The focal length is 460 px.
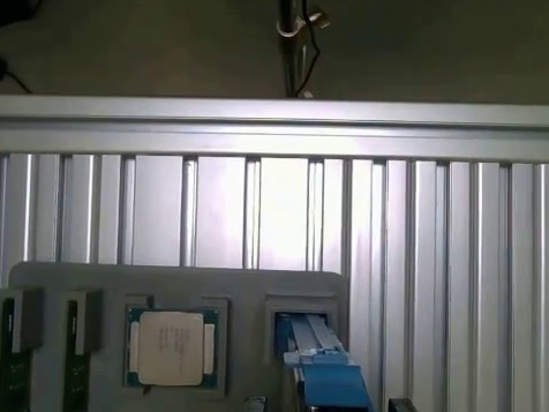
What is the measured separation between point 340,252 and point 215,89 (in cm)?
93.4

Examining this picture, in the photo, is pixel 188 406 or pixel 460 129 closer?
pixel 188 406

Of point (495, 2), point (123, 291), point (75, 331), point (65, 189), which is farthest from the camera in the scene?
point (495, 2)

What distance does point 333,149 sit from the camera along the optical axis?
0.287 meters

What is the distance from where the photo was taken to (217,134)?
292mm

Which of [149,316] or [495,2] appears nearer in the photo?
[149,316]

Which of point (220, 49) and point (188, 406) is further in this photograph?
point (220, 49)

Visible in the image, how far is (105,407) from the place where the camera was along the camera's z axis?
0.872 feet

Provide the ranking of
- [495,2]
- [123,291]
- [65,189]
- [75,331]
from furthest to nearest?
[495,2] → [65,189] → [123,291] → [75,331]

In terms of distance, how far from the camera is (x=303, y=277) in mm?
271

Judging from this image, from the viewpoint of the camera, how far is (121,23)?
3.840 feet

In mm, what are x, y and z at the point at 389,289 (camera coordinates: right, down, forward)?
(71, 52, 276)

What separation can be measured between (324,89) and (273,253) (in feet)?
2.949

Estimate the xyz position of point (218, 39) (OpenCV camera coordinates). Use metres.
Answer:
(-0.138, -0.411, 1.155)

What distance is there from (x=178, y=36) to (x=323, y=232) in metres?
1.017

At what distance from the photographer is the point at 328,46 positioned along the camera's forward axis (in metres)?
1.129

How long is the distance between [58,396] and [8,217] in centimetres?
11.6

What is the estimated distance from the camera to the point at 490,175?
28.3 centimetres

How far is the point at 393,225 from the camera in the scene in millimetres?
281

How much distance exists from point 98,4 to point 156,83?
255 millimetres

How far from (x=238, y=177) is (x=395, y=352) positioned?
0.479 feet

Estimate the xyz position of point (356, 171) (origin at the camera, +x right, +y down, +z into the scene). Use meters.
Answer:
(0.052, -0.022, 0.286)

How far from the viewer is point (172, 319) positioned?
258mm
